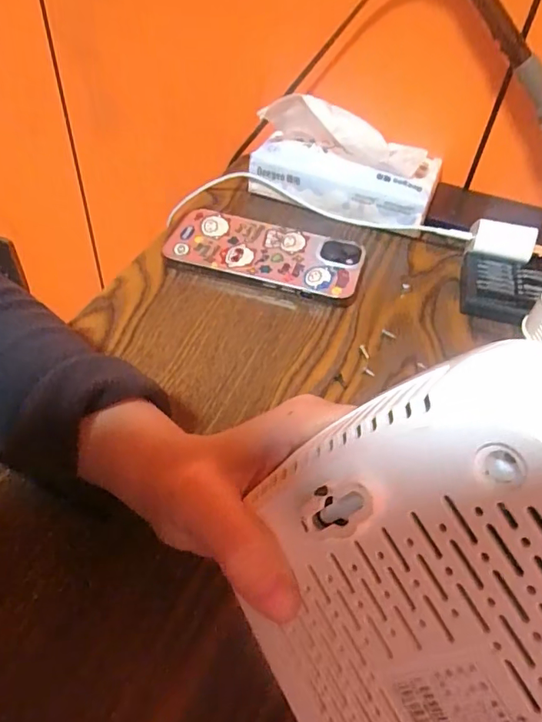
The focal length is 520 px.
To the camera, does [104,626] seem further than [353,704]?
Yes

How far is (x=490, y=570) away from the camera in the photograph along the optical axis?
108 millimetres

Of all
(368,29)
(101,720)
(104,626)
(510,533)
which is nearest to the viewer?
(510,533)

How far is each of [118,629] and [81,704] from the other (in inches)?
1.16

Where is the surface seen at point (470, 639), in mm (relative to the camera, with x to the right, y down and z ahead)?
(45, 63, 114)

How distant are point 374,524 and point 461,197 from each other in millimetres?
424

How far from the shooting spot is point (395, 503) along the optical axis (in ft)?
0.396

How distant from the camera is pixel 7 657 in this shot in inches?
8.23

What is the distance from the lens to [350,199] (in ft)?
1.412

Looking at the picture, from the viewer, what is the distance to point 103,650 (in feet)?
0.696

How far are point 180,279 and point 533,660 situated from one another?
13.01 inches

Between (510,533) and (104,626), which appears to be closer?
(510,533)

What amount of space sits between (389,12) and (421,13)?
25mm

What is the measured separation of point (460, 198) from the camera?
477 mm

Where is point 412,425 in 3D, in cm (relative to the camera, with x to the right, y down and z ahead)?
(3.2, 1.5, 11.6)

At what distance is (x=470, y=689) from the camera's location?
0.116 m

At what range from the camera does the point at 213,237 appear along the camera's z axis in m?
0.410

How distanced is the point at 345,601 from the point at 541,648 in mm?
49

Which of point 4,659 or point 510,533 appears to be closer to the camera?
point 510,533

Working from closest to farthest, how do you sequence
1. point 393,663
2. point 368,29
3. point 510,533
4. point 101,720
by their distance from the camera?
point 510,533 < point 393,663 < point 101,720 < point 368,29

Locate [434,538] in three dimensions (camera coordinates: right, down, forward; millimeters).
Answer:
(38, 41, 116)

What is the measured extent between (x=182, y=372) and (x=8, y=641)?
0.164 m

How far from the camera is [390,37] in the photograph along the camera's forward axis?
43.3 centimetres
